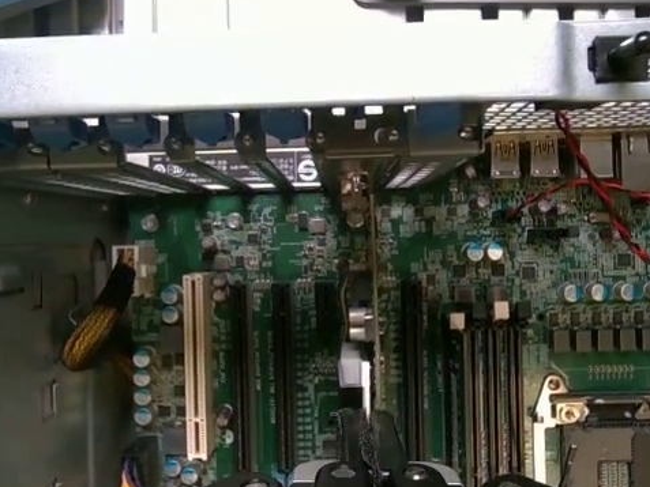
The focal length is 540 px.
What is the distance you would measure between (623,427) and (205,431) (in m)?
0.198

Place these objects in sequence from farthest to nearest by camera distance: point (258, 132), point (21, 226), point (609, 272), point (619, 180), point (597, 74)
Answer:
point (609, 272) → point (619, 180) → point (21, 226) → point (258, 132) → point (597, 74)

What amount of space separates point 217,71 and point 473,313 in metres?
0.174

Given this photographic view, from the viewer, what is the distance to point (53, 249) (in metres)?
0.209

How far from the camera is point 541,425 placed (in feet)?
0.846

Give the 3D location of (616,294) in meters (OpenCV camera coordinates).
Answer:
(0.139, 0.024, 0.255)

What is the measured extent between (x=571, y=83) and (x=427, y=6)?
192mm

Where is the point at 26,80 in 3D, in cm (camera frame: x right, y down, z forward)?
(-6.2, -3.4, 10.9)

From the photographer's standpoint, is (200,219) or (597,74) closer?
(597,74)

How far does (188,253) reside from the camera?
26.2 cm

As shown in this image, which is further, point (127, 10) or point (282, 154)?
point (127, 10)

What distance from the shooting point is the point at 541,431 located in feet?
0.846

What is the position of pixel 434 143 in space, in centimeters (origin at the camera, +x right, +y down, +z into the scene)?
(3.1, -2.8, 15.0)

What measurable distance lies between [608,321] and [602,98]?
18.1 centimetres

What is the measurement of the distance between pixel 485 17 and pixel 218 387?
0.771ft

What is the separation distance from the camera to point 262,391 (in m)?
0.262

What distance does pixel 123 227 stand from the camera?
26.7cm

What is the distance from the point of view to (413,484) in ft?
0.336

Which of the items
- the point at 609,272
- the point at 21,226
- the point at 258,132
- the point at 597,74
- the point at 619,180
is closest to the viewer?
the point at 597,74

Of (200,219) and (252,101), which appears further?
(200,219)

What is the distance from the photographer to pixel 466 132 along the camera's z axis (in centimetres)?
14.9

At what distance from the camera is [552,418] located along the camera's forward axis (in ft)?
0.844

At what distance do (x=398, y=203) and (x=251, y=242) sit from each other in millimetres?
74
